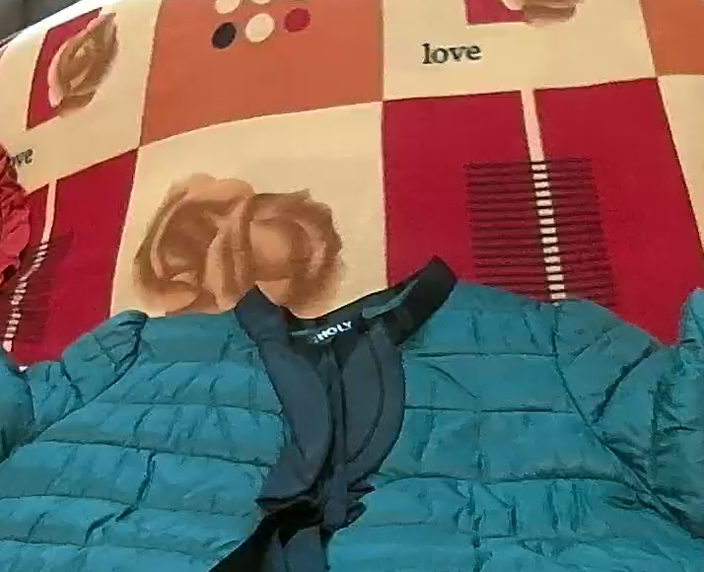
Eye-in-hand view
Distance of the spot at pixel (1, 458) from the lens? about 0.364 meters
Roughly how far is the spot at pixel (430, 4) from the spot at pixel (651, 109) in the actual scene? about 0.240 meters
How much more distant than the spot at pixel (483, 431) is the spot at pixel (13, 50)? about 0.354 meters
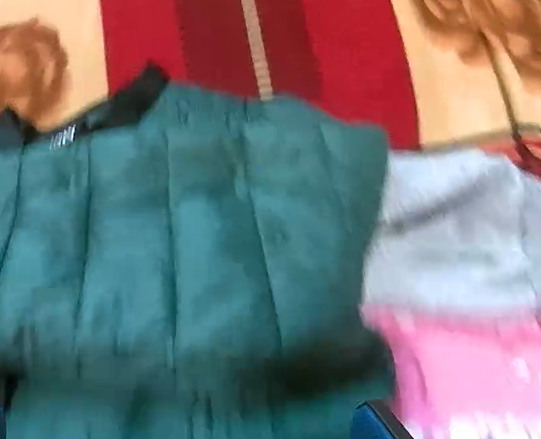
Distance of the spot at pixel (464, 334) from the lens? about 0.266 meters
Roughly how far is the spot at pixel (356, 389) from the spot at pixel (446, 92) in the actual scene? about 0.281 meters
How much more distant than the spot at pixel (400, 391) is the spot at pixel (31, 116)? about 0.128 meters
